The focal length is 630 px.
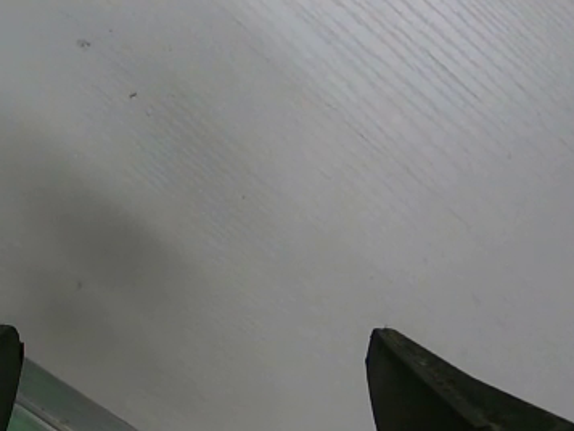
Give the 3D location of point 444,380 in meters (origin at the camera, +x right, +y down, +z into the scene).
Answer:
(0.027, 0.028, 0.109)

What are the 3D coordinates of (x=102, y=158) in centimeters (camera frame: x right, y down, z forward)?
(-8.0, -2.5, 26.8)

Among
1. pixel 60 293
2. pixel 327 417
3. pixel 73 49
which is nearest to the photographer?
pixel 73 49

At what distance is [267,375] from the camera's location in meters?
0.30

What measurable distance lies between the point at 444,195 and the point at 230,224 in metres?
0.10

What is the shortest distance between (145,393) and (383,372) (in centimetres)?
18.8

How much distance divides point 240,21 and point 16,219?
0.420 feet

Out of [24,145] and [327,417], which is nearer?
[24,145]

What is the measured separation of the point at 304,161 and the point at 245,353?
94 mm

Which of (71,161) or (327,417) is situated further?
(327,417)

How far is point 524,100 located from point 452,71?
35mm

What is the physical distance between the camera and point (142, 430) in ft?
0.98

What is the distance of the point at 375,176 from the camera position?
28.5 cm

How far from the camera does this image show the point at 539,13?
0.914 feet

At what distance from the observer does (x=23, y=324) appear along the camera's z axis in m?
0.28

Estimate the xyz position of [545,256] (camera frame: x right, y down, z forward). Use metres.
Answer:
(0.118, 0.020, 0.304)

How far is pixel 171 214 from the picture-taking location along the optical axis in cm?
27.7

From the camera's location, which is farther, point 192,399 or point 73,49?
point 192,399

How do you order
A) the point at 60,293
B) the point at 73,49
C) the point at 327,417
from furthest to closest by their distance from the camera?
the point at 327,417
the point at 60,293
the point at 73,49

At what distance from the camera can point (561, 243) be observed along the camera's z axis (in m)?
0.30

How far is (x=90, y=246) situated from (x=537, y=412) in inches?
8.68

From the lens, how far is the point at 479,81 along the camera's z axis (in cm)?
28.2

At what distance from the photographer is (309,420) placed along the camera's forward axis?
309mm
